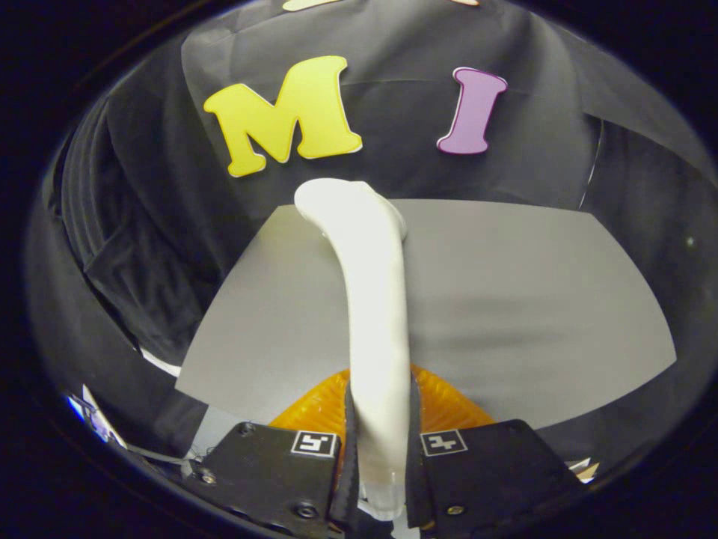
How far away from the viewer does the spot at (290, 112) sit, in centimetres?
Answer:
48.5
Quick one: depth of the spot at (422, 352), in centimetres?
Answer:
15.0
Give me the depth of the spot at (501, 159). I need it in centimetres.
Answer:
52.7
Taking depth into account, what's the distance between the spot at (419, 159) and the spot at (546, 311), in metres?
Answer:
0.585
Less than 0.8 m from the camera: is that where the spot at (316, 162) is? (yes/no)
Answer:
yes
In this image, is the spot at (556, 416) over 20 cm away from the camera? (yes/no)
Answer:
no
